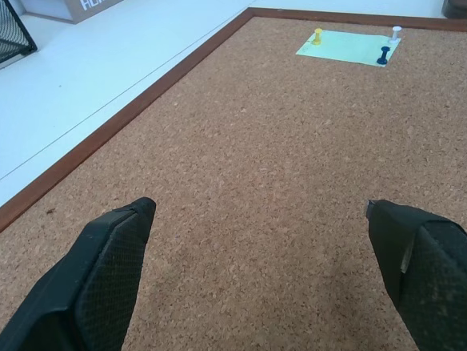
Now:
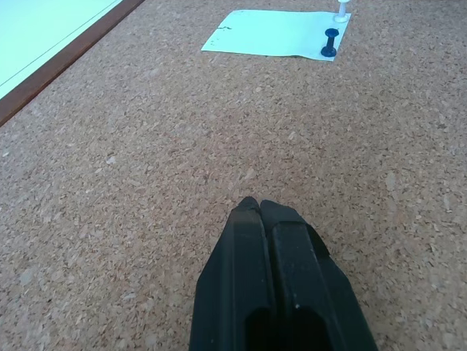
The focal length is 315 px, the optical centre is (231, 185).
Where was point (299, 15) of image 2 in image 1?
[364, 37]
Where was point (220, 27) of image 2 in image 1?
[308, 41]
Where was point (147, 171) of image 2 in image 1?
[266, 117]
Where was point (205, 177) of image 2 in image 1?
[302, 122]
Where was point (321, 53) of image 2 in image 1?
[377, 61]
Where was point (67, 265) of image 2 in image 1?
[226, 156]
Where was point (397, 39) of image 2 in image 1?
[430, 57]
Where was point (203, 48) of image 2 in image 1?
[297, 53]
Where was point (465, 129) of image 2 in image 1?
[460, 109]
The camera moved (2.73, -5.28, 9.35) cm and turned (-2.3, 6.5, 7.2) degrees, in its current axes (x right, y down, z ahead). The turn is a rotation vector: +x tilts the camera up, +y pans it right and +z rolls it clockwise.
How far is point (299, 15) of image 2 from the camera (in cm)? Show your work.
In image 1: (364, 37)
Lens distortion: small
Without the rotation = (364, 37) rotated by (2.3, -6.5, -7.2) degrees = (306, 14)
Shift in x = 306 - 299 = 7 px, too small to triangulate
Depth ≈ 19.2 cm
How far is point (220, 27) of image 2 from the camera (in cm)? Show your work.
In image 1: (308, 41)
Lens distortion: small
Without the rotation = (308, 41) rotated by (2.3, -6.5, -7.2) degrees = (253, 22)
Shift in x = 253 - 220 = 33 px
Pixels from centre = 253 - 231 = 22 px
Depth = (focal length * move right - pixels from centre * move ahead) / shift = (315 * 2.73 - 22 * 9.35) / 33 = (859.95 - 205.7) / 33 = 654.25 / 33 = 19.8 cm
